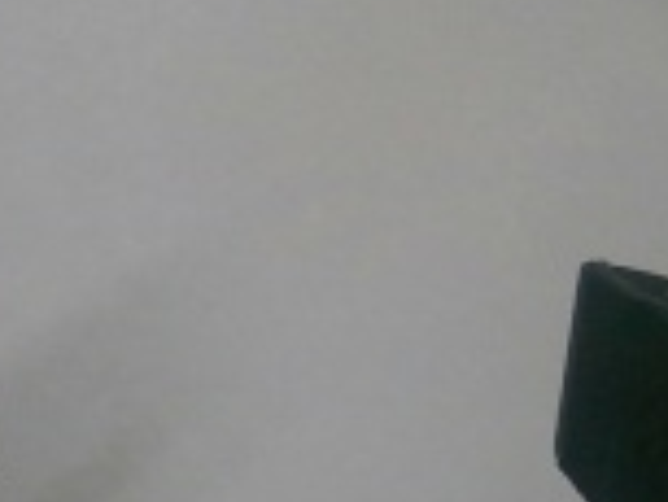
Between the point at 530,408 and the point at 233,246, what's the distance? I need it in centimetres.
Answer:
They're about 7.0 cm apart.
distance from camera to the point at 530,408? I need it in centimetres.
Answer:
Looks like 20.2 cm.
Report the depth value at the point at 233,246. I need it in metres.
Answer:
Looks like 0.189 m.
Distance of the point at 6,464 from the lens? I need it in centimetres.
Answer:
14.4 cm or so.
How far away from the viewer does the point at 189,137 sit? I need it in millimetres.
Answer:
Somewhere near 199 mm.
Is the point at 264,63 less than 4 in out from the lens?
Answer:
no
